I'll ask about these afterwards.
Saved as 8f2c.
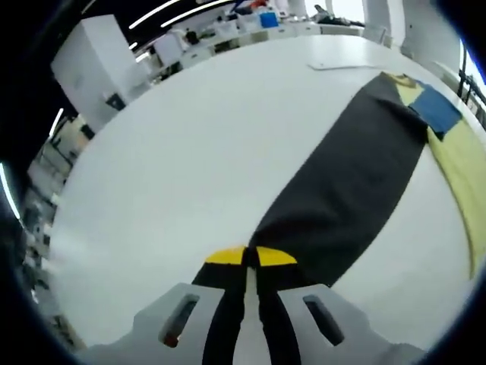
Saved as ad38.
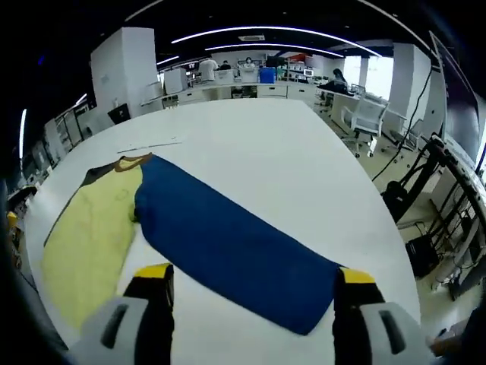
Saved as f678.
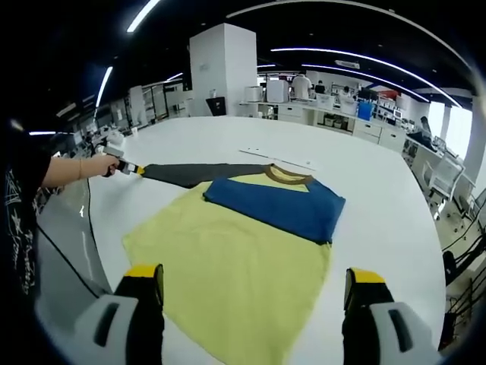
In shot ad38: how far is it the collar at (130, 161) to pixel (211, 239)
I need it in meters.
Measured in 3D, the distance from the collar at (130, 161) to pixel (211, 239) is 0.347 metres.
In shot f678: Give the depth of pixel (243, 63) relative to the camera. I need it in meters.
The image puts pixel (243, 63) at a depth of 1.959 metres.
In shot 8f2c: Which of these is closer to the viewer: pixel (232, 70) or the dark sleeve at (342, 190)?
Depth-wise, of pixel (232, 70) and the dark sleeve at (342, 190), the nearer is the dark sleeve at (342, 190).
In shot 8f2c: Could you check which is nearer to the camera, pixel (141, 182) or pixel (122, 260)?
In the depth comparison of pixel (141, 182) and pixel (122, 260), the closer one is pixel (122, 260).
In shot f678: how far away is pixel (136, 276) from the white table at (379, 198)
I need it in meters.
The direct distance between the white table at (379, 198) and pixel (136, 276) works out to 0.508 metres.
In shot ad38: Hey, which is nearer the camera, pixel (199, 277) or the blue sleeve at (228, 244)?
Comparing how far pixel (199, 277) and the blue sleeve at (228, 244) are from the camera, the nearer is pixel (199, 277).
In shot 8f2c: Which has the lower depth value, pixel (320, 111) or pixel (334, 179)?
The nearer to the camera, of pixel (320, 111) and pixel (334, 179), is pixel (334, 179).
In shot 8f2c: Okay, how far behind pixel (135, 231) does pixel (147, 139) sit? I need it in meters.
Pixel (147, 139) sits deeper in the scene than pixel (135, 231), by 0.126 metres.
